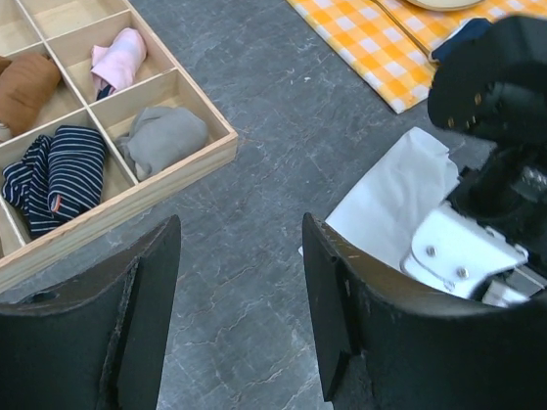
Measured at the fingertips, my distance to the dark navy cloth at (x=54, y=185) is 25.9 centimeters.
